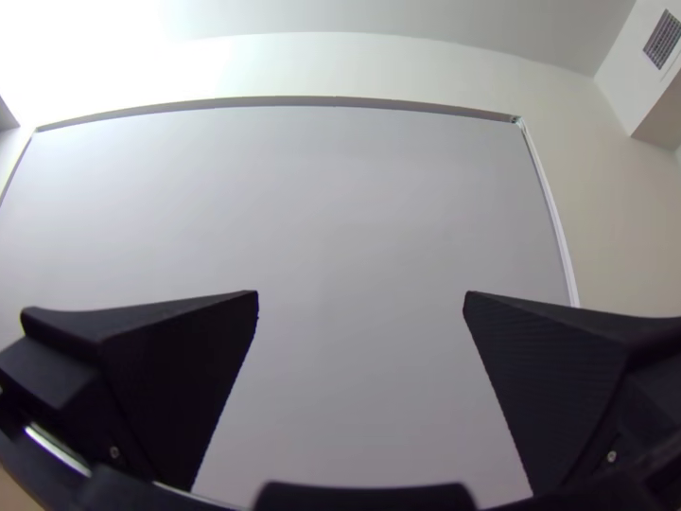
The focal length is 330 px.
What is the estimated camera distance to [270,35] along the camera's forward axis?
0.989 metres

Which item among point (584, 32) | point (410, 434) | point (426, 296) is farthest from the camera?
point (584, 32)

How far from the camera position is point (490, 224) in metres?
0.702

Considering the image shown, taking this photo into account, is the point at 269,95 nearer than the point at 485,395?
No

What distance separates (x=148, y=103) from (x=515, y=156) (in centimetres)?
115.6

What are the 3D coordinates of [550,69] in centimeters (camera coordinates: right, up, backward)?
(87.0, 75.7, -98.0)

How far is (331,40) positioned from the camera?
0.976 metres

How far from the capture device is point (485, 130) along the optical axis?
32.20 inches

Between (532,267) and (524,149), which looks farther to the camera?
(524,149)

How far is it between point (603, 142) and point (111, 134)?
1713 mm

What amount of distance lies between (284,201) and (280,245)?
0.109 m

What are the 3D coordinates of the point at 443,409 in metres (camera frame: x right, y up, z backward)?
(0.188, -0.301, -0.553)

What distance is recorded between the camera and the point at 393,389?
0.571 metres

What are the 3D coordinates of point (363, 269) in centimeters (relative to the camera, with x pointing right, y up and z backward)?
(4.7, -2.8, -66.2)

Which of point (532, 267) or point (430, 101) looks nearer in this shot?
point (532, 267)

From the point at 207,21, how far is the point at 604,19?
159.6 centimetres

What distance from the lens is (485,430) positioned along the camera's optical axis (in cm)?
53.2

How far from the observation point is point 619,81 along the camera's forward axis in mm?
818

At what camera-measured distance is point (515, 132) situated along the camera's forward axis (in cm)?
82.2

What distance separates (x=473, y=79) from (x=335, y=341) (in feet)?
3.059

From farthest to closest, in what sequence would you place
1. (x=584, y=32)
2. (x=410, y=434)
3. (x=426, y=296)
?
(x=584, y=32) → (x=426, y=296) → (x=410, y=434)

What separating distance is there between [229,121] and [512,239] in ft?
2.649

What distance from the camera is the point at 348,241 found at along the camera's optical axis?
26.97 inches
